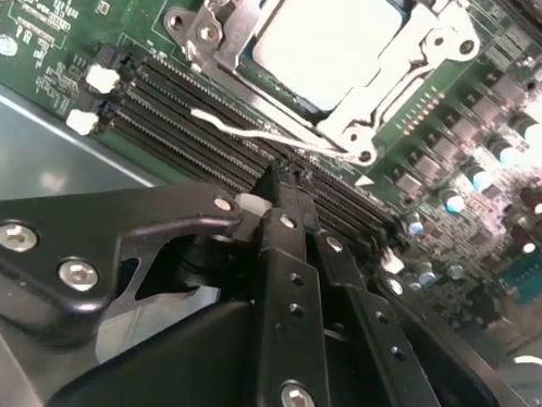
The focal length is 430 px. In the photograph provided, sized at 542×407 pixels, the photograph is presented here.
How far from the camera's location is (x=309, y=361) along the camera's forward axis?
71mm

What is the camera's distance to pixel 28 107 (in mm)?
178

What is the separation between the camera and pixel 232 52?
6.41 inches

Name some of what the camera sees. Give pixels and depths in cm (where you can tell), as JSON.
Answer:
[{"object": "thin wire lever", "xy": [267, 134]}, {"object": "cpu cover", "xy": [218, 24], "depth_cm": 15.9}]

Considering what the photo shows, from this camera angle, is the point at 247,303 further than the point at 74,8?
No

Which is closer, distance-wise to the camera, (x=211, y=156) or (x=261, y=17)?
(x=261, y=17)

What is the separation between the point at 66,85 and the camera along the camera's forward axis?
0.175 m

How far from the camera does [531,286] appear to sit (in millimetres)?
215

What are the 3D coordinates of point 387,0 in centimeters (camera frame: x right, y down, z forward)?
(4.1, -7.2, 15.6)

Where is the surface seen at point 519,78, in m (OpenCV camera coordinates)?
(0.097, -0.049, 0.173)

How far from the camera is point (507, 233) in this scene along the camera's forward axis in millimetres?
211

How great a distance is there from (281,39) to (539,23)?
94mm

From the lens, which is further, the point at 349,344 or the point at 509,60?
the point at 509,60

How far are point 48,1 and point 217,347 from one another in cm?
15.1

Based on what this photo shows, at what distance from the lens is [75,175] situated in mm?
176

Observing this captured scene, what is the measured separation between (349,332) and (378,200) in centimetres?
12.0

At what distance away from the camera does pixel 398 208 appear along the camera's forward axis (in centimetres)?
20.5

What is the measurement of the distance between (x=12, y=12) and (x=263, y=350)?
6.50 inches
